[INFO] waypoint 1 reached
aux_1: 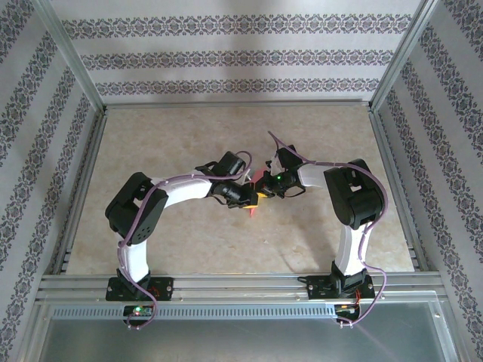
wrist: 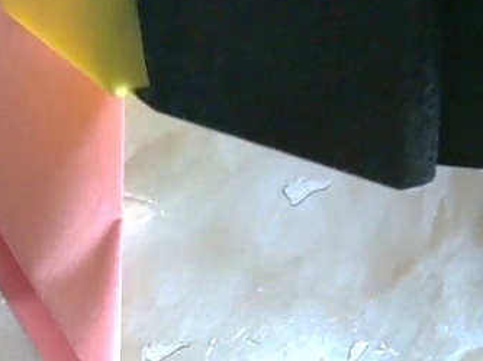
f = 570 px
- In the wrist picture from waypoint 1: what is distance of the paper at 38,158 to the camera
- 4.1 inches.
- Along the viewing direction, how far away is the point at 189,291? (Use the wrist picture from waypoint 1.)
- 5.3 inches.
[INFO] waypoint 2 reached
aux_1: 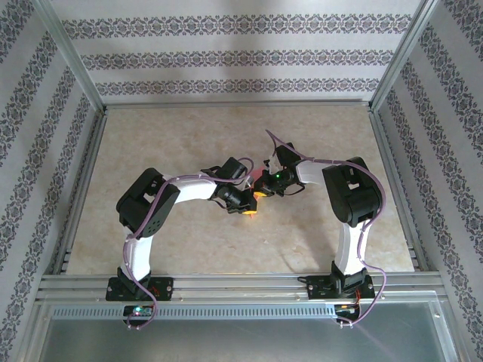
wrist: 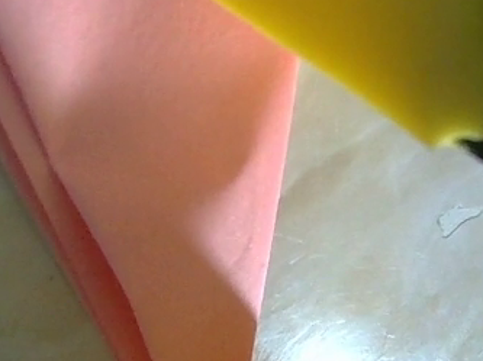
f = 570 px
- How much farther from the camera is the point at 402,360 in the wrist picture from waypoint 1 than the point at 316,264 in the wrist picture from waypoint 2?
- 4.7 inches.
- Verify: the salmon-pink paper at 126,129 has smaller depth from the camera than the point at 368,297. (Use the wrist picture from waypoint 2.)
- Yes.
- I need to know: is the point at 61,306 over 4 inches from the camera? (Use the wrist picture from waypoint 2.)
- No.
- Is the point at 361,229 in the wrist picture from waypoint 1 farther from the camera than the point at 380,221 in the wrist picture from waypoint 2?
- Yes.
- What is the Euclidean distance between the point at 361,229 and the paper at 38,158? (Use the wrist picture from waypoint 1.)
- 4.0 inches.
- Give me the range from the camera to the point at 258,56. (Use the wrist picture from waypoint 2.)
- 2.7 inches.
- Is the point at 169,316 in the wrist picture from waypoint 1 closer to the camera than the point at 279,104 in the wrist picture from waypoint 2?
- No.
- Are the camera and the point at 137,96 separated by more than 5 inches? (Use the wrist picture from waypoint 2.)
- No.
